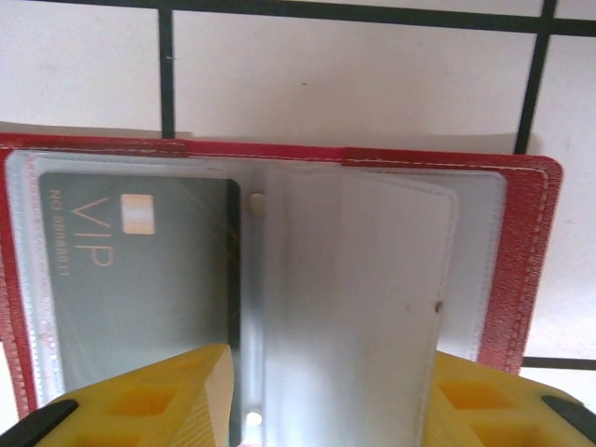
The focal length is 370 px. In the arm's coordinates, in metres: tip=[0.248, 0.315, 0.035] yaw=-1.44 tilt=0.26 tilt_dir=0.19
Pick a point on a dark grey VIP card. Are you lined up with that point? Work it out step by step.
Dark grey VIP card: pixel (140, 261)
Spot straight below the gripper: (306, 343)
Error right in the picture ≈ -0.047 m
Error up in the picture ≈ 0.023 m
Picture right, in the arm's axes = (cos(yaw), sin(yaw)) = (cos(-1.44), sin(-1.44)) = (0.130, -0.991)
Picture up, in the arm's axes = (-sin(yaw), cos(yaw)) = (0.991, 0.130)
Move = error right × picture right + error up × picture up = -0.047 × (0.130, -0.991) + 0.023 × (0.991, 0.130) = (0.017, 0.050) m
Target = tip + move = (0.248, 0.315) + (0.017, 0.050) = (0.265, 0.365) m
Distance to move = √(0.017² + 0.050²) = 0.053 m
Lined up (within 0.02 m)? 0.053 ≥ 0.02, so no
